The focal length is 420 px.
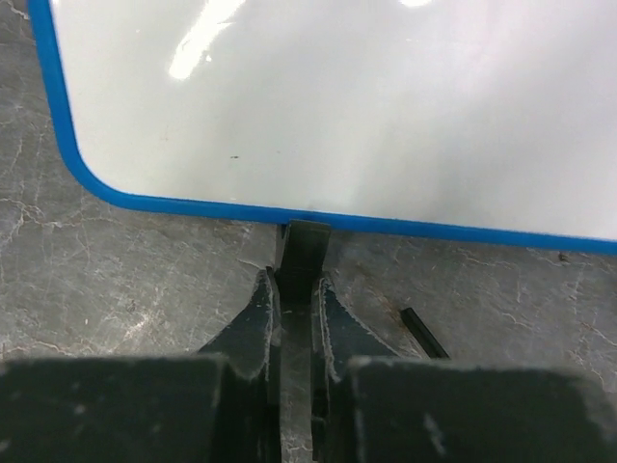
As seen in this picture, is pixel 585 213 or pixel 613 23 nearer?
pixel 613 23

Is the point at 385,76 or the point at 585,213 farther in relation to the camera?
the point at 585,213

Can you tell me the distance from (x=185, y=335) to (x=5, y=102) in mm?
114

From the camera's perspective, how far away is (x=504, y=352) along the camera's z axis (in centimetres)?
16.1

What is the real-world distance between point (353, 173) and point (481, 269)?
7.5 centimetres

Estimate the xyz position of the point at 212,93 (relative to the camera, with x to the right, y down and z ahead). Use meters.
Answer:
(-0.025, -0.037, 0.110)

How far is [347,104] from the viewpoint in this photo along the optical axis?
0.376 feet

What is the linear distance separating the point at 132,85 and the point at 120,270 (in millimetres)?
72

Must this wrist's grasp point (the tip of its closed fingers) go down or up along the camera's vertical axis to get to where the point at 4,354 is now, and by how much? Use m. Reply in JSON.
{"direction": "down", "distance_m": 0.026}

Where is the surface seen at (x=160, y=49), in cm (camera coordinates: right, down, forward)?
(-3.7, -4.5, 10.3)

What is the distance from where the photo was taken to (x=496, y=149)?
0.126 m

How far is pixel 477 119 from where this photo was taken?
12.0 cm

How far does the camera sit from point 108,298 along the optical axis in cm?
14.9

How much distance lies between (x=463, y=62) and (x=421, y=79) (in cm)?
1.1

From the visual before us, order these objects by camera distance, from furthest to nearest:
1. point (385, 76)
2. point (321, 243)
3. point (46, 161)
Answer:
point (46, 161) > point (321, 243) > point (385, 76)

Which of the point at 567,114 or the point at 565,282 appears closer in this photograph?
the point at 567,114

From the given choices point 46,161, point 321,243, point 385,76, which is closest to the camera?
point 385,76

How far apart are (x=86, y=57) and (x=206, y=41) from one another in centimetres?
3.0

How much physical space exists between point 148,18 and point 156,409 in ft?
0.321

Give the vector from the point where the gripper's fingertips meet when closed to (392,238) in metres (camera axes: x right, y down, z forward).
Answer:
(0.037, -0.014, 0.015)

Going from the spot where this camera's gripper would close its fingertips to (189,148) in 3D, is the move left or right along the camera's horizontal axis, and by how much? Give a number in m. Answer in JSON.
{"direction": "left", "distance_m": 0.031}

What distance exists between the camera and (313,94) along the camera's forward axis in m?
0.112

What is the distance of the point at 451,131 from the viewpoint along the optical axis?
12.1cm

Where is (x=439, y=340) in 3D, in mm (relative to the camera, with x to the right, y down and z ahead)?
(50, 42, 159)

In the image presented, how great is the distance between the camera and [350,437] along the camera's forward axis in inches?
1.25

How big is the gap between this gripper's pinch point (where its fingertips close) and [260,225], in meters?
0.027

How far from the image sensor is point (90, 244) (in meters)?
0.152
